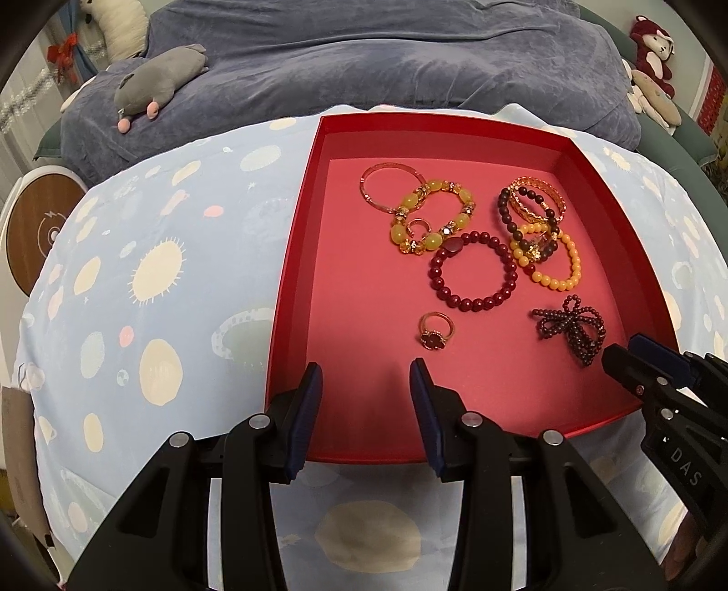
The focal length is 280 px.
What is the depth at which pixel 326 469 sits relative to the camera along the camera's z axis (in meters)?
0.125

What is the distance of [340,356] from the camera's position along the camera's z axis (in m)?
0.153

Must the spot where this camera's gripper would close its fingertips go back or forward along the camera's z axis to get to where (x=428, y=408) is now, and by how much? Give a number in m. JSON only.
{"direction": "back", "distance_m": 0.043}

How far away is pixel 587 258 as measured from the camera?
0.178 metres

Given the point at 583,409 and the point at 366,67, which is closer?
the point at 583,409

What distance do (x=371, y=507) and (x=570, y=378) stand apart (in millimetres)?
141

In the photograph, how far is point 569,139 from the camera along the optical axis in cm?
18.3

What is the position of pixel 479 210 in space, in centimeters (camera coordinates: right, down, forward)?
(9.1, -6.7, 20.2)

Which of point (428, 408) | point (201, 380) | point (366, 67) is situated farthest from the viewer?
point (366, 67)

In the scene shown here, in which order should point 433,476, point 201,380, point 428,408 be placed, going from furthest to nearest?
point 201,380
point 433,476
point 428,408

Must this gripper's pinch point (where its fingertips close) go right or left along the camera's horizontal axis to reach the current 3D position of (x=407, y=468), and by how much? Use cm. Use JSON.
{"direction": "right", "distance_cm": 2.2}

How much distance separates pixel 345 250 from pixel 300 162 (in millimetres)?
123

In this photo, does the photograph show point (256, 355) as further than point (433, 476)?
Yes

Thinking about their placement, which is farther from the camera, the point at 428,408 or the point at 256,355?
the point at 256,355

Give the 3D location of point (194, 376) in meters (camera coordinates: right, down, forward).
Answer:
(-0.108, 0.051, 0.149)

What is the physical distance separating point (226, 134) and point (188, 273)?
0.233 meters

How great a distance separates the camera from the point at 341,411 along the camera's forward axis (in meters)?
0.138

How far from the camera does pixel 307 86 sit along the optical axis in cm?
57.3

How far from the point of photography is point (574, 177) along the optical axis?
193 mm

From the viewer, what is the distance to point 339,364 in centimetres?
15.1

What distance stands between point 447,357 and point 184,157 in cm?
38.5

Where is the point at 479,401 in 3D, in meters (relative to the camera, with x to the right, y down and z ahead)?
(0.064, 0.058, 0.137)

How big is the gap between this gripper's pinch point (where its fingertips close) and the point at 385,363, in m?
0.023

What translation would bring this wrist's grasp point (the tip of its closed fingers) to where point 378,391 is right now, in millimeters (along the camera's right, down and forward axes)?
(8, 16, 13)

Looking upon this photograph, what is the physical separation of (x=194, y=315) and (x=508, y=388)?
0.679ft

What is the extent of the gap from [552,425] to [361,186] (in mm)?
220

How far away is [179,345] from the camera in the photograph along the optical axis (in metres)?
0.159
